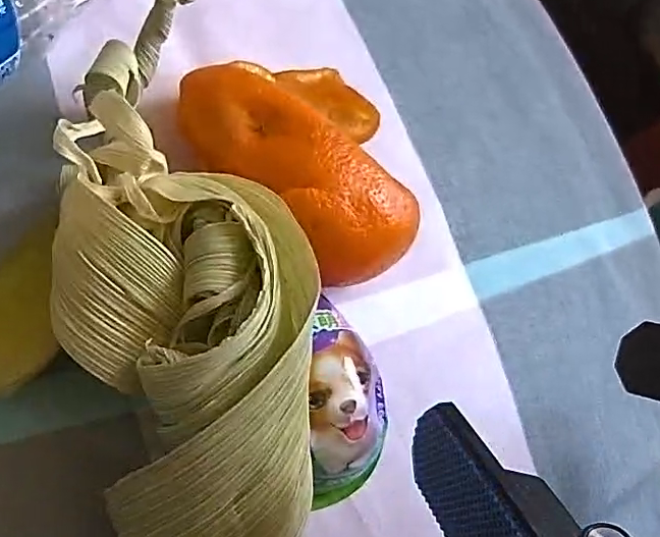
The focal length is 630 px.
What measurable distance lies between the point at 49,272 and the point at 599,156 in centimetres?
28.1

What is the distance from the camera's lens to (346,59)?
242 mm

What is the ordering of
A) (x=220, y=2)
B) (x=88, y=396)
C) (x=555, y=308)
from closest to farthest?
(x=88, y=396) < (x=220, y=2) < (x=555, y=308)

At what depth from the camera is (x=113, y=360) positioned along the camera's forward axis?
0.404ft

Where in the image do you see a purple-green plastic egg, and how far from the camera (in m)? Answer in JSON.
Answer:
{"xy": [343, 404], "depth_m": 0.160}

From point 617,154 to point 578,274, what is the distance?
10.1cm

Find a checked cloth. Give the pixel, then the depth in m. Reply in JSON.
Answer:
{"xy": [506, 108], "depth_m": 0.283}

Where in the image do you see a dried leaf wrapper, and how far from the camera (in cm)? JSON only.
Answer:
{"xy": [203, 351], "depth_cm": 12.2}

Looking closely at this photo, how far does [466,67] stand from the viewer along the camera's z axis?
0.917ft

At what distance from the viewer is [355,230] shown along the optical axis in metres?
0.166

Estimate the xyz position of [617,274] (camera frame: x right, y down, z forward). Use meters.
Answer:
(0.142, 0.004, 0.282)

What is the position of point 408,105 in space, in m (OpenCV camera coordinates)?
(0.034, -0.065, 0.250)

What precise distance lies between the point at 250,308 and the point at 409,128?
0.142 m

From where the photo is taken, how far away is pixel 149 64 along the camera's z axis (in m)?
0.168

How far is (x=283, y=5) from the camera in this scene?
0.775ft

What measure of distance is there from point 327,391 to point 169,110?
102 millimetres

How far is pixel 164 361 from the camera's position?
0.117 meters

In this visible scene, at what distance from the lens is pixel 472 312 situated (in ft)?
0.741

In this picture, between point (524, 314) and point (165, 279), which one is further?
point (524, 314)

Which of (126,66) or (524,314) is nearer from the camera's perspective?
(126,66)
